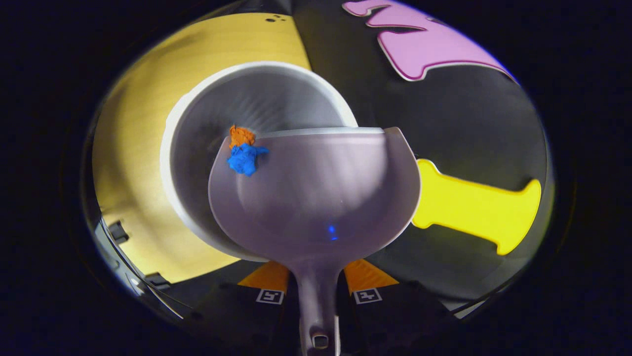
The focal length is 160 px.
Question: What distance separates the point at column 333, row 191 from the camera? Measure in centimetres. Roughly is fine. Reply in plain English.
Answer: Close to 15 cm.

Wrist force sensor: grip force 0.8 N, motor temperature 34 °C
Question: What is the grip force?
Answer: 0.8 N

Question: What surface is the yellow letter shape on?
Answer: A dark, black surface

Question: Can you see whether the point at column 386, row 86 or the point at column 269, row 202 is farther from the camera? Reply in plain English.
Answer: That's the point at column 386, row 86.

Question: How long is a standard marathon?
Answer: About 42.2 km

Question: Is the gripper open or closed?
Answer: Closed around a handle

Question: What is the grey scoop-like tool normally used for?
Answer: It is used for scooping up loose bits.

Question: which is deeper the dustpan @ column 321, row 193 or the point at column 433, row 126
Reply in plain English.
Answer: That would be the point at column 433, row 126.

